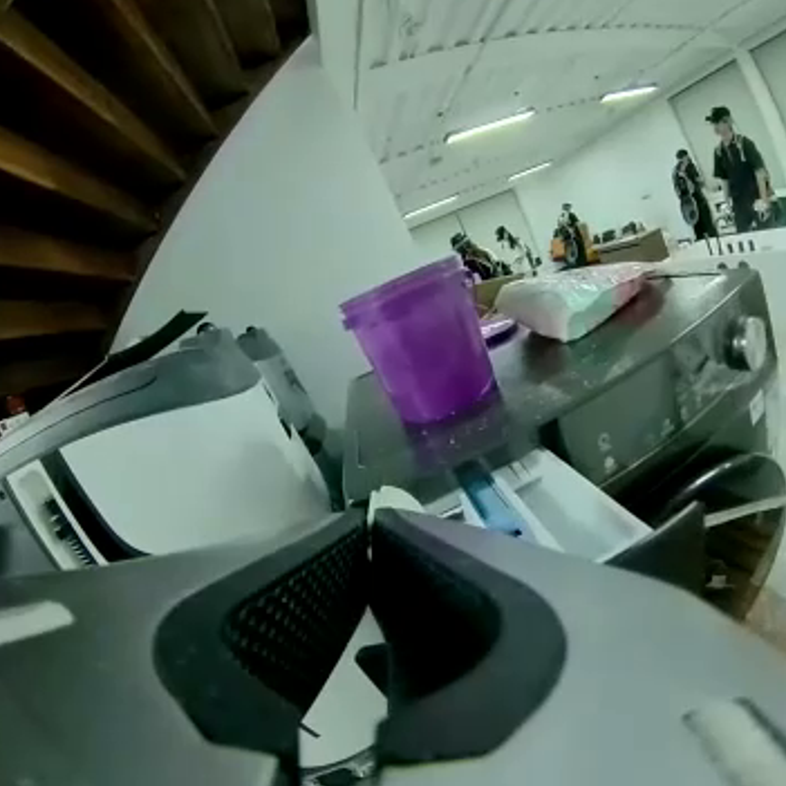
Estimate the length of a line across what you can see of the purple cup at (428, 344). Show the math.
Actual size ≈ 13.0 cm
Edge pixels: (375, 368), (478, 323)
Size in the image = √((478 − 375)² + (368 − 323)²) = 112 px
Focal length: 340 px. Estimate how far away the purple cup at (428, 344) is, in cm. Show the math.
Depth = focal length × actual size ÷ size in the image = 340 × 13.0 ÷ 112 = 39.5 cm
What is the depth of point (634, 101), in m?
3.464
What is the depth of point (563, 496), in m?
0.245
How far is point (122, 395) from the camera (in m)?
0.404
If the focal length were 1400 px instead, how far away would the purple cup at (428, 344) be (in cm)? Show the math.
Depth = focal length × actual size ÷ size in the image = 1400 × 13.0 ÷ 112 = 162.5 cm
